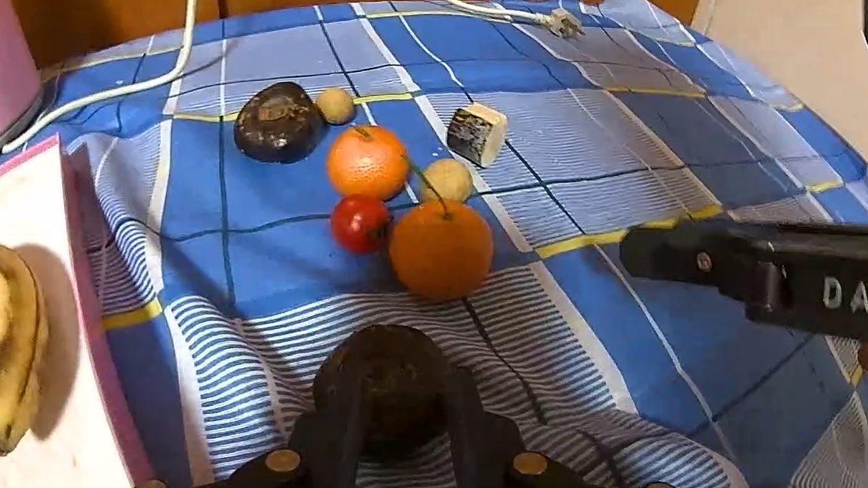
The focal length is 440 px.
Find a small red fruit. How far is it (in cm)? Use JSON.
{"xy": [361, 224], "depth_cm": 17.8}
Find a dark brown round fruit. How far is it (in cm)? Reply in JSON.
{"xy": [387, 379], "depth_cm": 12.4}
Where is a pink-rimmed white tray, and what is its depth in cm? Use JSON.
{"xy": [68, 208], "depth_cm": 15.4}
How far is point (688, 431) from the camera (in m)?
0.139
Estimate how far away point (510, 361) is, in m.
0.160
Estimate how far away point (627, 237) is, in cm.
14.3
